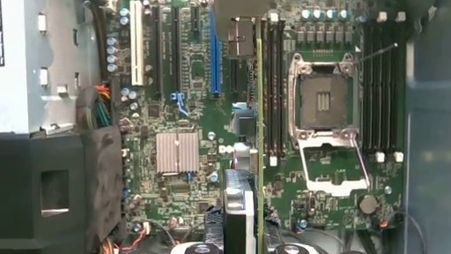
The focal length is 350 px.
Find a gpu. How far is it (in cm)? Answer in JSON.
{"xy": [241, 233], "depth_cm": 12.3}
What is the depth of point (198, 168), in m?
0.38
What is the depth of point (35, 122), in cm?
23.5
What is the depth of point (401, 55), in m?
0.37
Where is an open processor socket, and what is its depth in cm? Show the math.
Location: (324, 99)
Edge pixels: (288, 127), (359, 121)
Span in the image = √((359 - 288)² + (127 - 121)²) = 71 px
Physical span ≈ 7.9 cm
Distance = focal length · physical span / span in the image = 350 · 7.9 / 71 = 38.9 cm
